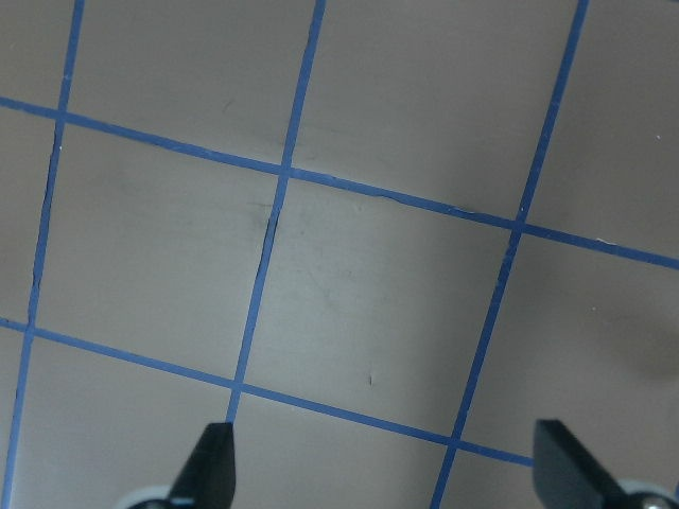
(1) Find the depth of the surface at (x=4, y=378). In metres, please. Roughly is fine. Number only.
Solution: 0.56
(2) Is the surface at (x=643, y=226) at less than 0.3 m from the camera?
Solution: no
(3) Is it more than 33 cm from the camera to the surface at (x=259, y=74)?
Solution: yes
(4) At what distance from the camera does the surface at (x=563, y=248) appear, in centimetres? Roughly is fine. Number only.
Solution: 49
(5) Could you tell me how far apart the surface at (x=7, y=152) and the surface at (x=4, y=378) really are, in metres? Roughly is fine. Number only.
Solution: 0.25
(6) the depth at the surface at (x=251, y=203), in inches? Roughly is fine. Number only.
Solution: 20
